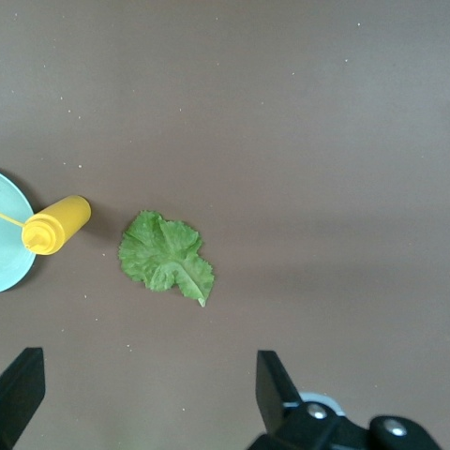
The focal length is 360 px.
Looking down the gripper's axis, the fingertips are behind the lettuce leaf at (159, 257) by 15.0 inches.
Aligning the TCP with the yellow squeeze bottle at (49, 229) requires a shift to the left.
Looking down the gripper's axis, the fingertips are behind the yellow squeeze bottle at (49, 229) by 9.3 inches.
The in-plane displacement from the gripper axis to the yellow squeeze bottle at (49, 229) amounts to 5.0 inches to the left and 1.2 inches up.
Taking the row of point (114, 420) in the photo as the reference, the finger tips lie above it.
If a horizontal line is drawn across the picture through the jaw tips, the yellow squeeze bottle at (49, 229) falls above it.
